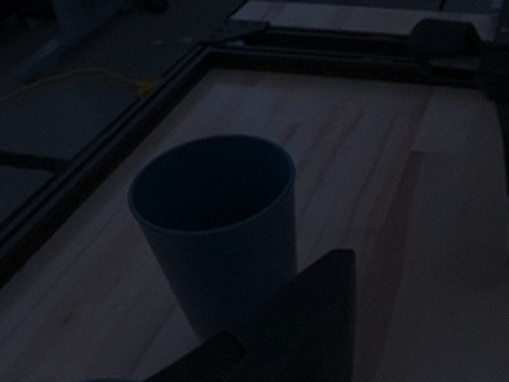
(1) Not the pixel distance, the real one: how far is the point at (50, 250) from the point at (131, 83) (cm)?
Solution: Approximately 215 centimeters.
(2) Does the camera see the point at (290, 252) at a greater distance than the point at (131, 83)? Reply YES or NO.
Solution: NO
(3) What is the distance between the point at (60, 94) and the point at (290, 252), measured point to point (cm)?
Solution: That's roughly 239 centimeters.
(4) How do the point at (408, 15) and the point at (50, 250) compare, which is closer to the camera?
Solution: The point at (50, 250) is nearer the lens.
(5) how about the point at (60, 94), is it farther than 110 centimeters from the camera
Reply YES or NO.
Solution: YES
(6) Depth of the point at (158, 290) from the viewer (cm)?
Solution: The depth is 47 centimeters.
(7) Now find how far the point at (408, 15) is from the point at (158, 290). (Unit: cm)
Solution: They're about 47 centimeters apart.
